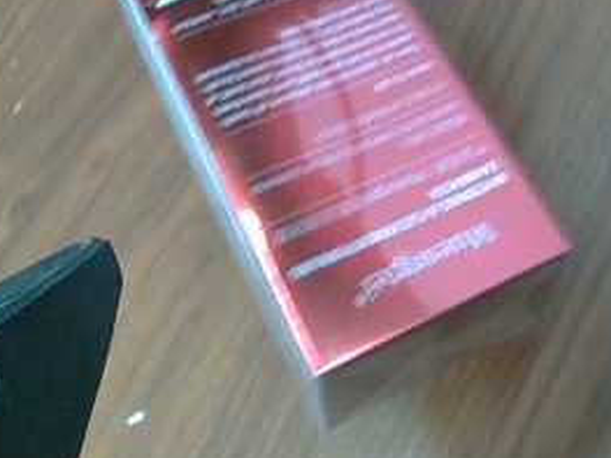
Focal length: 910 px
1. how far away is point (331, 328) from the camera in this shot
Measure in inches.
6.8 inches
2. Tell me the depth offset from point (444, 203) to point (159, 180). Measure in inches.
5.8 inches
3. For this image, is point (87, 68) less than 20 inches away from the camera? Reply YES or NO.
YES
4. Camera-to-point (428, 359) range, in inches?
7.7 inches
5. Point (428, 359) to point (331, 328), how far, in inches?
1.3 inches
6. From where this photo was taken, how far away is point (173, 131), in inches?
13.2 inches
7. I need to know: is point (3, 296) over 2 inches from the camera? Reply YES or NO.
YES
